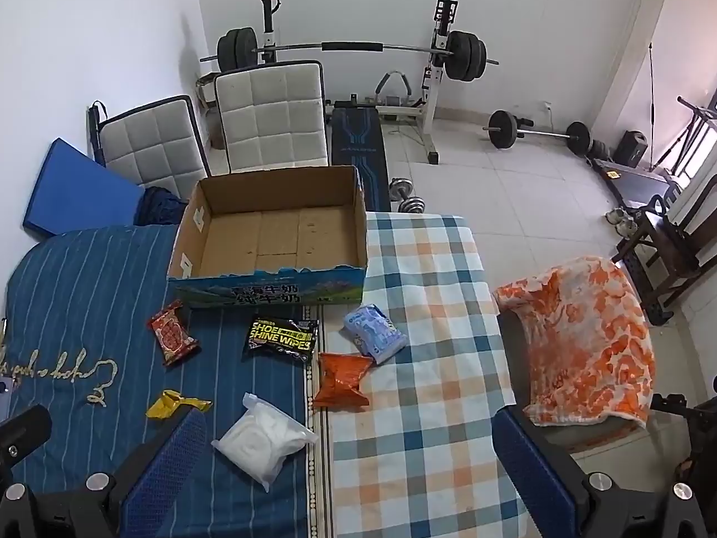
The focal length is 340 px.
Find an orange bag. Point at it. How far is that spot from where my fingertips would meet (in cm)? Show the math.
Where the fingertips would meet: pixel (352, 402), depth ≈ 12.9 cm
Orange bag: pixel (342, 379), depth ≈ 50.2 cm
Forward = object depth - fingertip depth = 50.2 - 12.9 = 37.3 cm
Right of the fingertips ≈ -1.2 cm
Down from the fingertips ≈ 7.0 cm
Straight-line distance = √(forward² + right² + down²) = √(37.3² + (-1.2)² + 7.0²) = 38.0 cm
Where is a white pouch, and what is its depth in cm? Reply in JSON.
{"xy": [262, 441], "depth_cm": 43.9}
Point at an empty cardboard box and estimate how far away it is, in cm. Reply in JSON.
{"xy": [187, 242], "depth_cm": 58.1}
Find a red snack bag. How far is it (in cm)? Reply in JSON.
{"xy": [172, 340], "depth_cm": 53.7}
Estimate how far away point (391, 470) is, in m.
0.471
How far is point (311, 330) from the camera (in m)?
0.576
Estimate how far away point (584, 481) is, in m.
0.068
